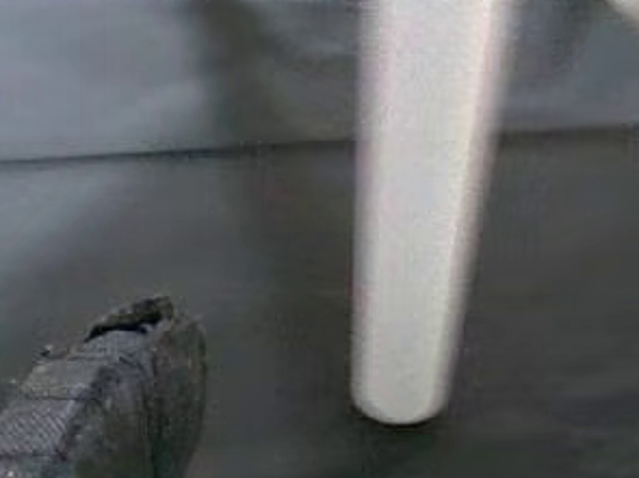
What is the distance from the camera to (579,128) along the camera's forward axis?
1.421 ft

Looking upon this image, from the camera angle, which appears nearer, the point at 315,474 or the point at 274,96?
the point at 315,474

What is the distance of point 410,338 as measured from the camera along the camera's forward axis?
25.1cm

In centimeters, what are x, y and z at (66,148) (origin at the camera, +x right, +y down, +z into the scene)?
(-11.0, -4.0, 40.4)

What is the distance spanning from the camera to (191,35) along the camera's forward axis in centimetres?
50.8

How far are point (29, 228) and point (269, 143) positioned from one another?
114 millimetres

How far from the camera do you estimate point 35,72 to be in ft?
1.524

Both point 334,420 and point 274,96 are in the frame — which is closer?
point 334,420

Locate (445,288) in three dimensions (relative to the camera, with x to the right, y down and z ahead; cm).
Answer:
(3.5, 1.4, 24.4)

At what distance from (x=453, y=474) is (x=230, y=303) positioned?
0.105m

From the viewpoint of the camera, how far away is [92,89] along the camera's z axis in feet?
1.480

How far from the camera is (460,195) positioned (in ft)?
0.746

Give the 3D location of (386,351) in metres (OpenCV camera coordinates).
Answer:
(0.020, 0.032, 0.254)

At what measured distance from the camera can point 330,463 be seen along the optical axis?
25.4cm

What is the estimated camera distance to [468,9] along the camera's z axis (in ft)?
0.642

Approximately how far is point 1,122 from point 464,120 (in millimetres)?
277

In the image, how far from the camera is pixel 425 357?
255 millimetres

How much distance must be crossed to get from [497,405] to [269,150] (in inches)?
7.18

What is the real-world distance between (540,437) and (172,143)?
0.225 m

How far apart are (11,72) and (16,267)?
6.55 inches
